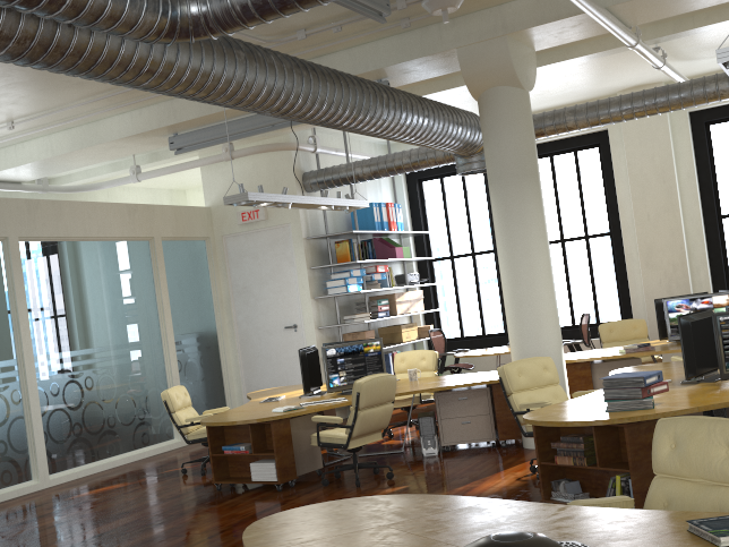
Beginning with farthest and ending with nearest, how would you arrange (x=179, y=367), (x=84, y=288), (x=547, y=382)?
(x=179, y=367), (x=84, y=288), (x=547, y=382)

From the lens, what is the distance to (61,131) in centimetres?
1271

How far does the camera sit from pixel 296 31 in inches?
393

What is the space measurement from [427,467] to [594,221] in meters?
14.4

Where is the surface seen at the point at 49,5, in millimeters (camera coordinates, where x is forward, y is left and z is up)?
(4908, 1573, 1350)

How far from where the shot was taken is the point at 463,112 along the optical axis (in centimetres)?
1190

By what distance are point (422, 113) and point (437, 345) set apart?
20.1 feet

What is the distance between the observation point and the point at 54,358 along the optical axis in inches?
473

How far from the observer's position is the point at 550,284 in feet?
35.0

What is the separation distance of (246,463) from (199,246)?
5.86 m

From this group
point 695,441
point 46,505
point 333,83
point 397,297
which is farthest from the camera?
point 397,297

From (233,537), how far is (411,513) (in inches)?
142

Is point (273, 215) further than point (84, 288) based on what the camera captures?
Yes

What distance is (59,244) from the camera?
1237 cm

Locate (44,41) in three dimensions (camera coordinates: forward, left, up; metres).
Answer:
(5.51, 1.79, 1.31)

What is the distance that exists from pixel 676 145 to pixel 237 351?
742 centimetres

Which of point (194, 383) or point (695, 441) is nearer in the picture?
point (695, 441)

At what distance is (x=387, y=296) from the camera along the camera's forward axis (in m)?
16.4

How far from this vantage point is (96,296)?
1290cm

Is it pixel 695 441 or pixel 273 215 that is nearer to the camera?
pixel 695 441

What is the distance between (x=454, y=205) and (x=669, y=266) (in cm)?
803

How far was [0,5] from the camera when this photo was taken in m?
4.78

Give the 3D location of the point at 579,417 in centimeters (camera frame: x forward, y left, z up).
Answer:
(716, -144, -99)
